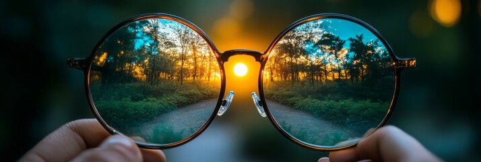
Prompt: How long is it, the eyeglasses?
Response: ~5.4 in

Prompt: With the gripper opened to 1 in, will the eyeglass lens at [155, 80] fit between the fingers? Answer yes or no.
Response: no

Prompt: What is the length of the tortoiseshell frame at [223, 59] at its widest or tallest, whichever is longer?
Response: ~5.3 in

